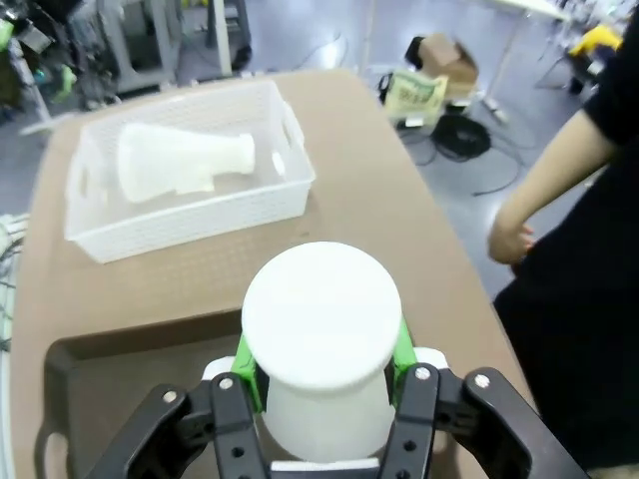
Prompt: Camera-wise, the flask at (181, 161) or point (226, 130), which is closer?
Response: flask at (181, 161)

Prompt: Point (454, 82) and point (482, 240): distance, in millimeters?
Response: 884

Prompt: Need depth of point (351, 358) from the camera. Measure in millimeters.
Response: 101

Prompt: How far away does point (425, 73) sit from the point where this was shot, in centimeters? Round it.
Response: 185

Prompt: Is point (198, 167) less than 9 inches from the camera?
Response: No

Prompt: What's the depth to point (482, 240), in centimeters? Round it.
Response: 150

